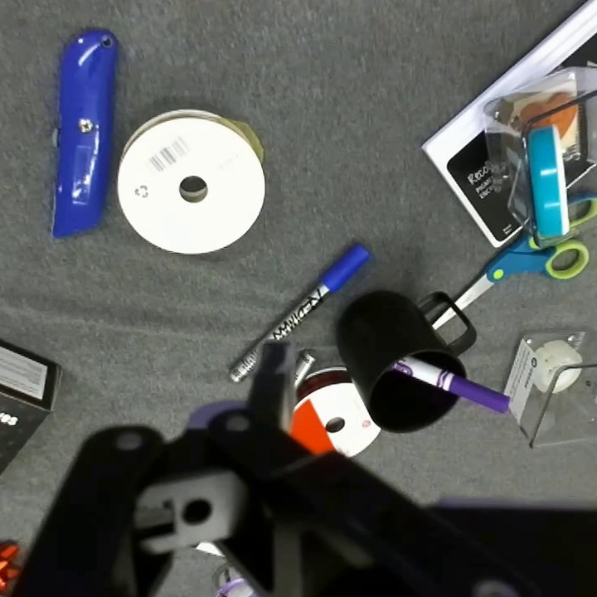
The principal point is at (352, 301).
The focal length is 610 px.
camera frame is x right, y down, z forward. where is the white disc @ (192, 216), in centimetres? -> (-11.3, -6.2, 44.3)
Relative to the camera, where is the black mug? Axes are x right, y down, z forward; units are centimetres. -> (2.9, 2.5, 49.2)
